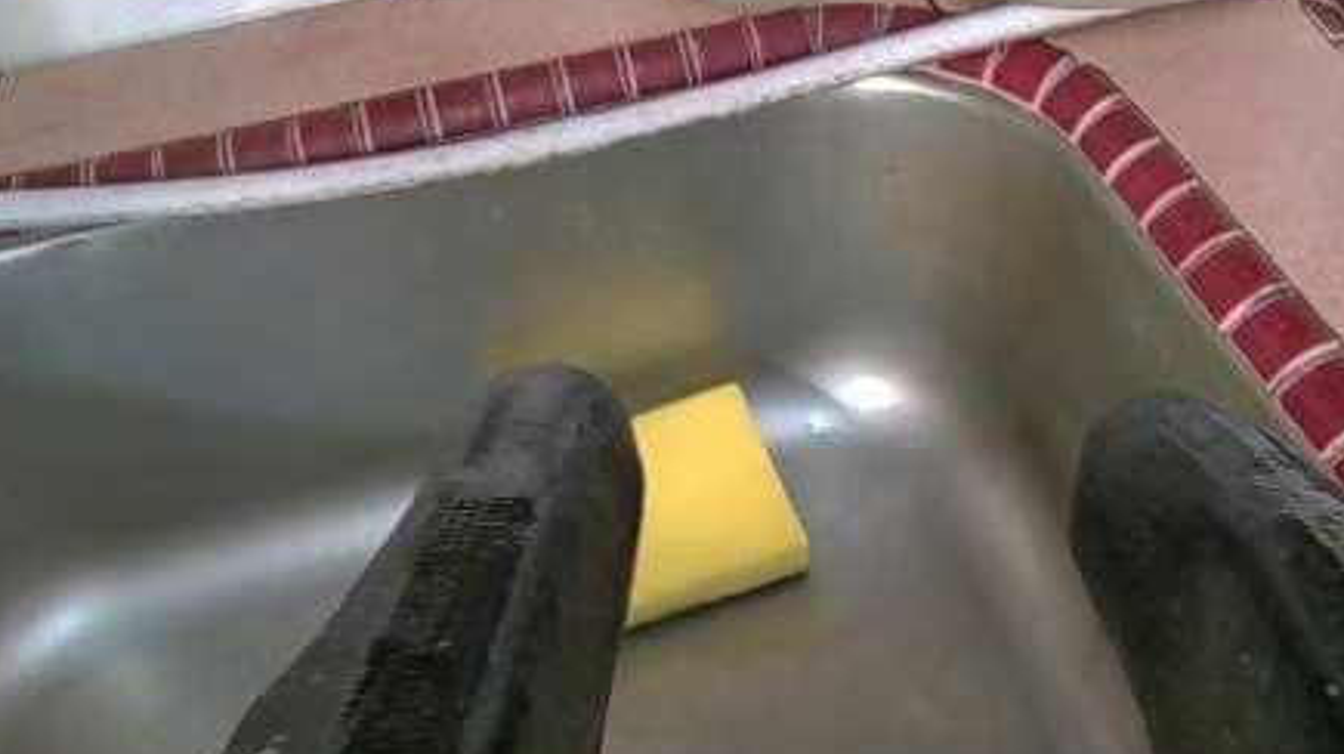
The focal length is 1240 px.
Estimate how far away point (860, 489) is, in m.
0.436
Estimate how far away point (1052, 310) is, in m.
0.354
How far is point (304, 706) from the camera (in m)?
0.064
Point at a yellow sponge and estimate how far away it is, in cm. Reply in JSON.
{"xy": [721, 536], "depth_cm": 40.5}
